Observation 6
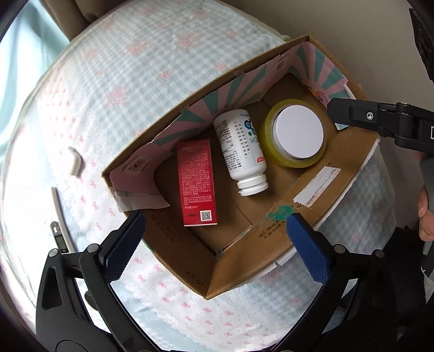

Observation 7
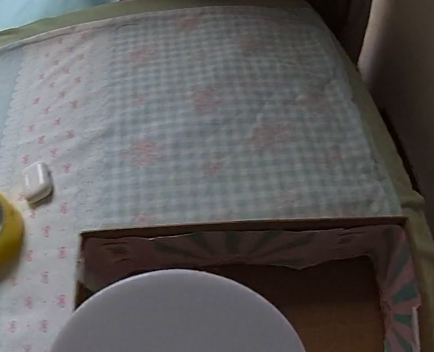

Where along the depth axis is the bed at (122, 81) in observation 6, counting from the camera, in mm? 248
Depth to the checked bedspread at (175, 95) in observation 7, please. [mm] 513
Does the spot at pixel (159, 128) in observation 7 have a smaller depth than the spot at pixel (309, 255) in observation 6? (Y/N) N
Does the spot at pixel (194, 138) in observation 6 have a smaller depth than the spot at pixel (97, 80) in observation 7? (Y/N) Y
